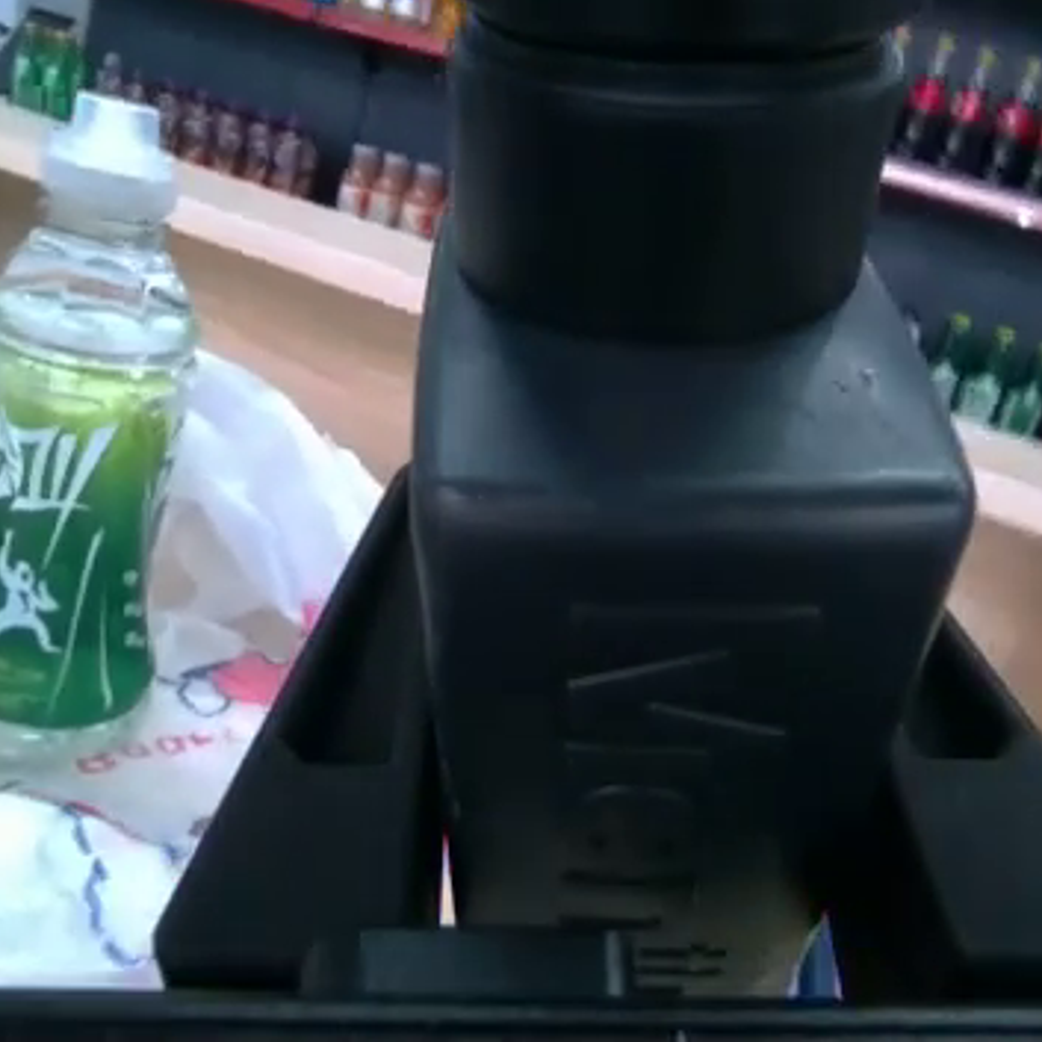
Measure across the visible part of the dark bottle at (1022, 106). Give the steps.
Actual size ≈ 24.2 cm
Edge pixels: (1003, 185), (1034, 59)
Apparent size = √((1034 − 1003)² + (185 − 59)²) = 130 px
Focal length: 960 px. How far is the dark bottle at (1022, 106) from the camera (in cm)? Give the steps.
Distance from the camera = focal length × actual size ÷ apparent size = 960 × 24.2 ÷ 130 = 178.7 cm
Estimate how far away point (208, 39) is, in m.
2.118
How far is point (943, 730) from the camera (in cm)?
8.9
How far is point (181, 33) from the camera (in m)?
2.130
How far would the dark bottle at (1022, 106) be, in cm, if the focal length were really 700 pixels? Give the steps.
Distance from the camera = focal length × actual size ÷ apparent size = 700 × 24.2 ÷ 130 = 130.3 cm
